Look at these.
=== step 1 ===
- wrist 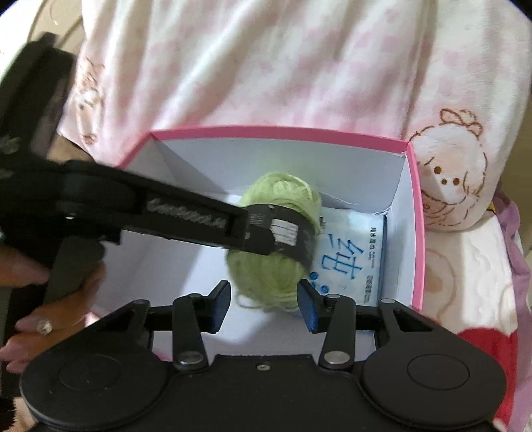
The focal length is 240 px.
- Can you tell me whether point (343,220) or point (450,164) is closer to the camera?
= point (450,164)
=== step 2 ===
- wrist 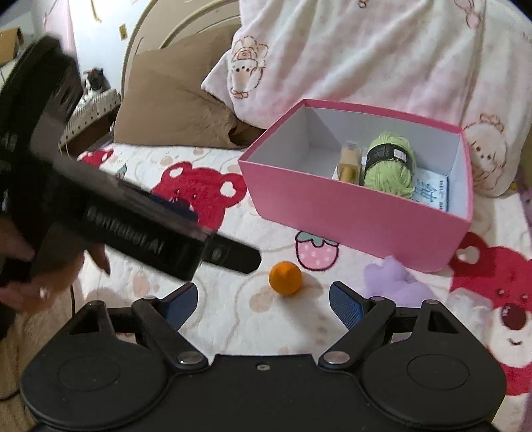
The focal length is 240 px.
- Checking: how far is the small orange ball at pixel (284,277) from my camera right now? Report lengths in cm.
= 28
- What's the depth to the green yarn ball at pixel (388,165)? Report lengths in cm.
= 30
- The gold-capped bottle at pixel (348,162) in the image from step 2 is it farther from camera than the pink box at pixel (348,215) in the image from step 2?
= yes
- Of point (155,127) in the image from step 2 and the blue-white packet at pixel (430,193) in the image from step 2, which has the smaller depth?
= blue-white packet at pixel (430,193) in the image from step 2
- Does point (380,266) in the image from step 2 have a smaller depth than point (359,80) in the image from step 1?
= no
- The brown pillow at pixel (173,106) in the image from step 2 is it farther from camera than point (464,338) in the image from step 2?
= yes
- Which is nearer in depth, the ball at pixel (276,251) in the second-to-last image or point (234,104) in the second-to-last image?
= ball at pixel (276,251) in the second-to-last image
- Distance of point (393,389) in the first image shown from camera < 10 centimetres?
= yes
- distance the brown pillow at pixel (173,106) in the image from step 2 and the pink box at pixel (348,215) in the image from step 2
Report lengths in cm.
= 55
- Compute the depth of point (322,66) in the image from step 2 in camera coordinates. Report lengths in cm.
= 37
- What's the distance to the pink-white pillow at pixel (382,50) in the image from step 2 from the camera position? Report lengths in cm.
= 29
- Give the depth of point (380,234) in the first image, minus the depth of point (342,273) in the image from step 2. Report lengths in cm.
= -6
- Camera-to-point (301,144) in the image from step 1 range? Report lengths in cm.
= 22
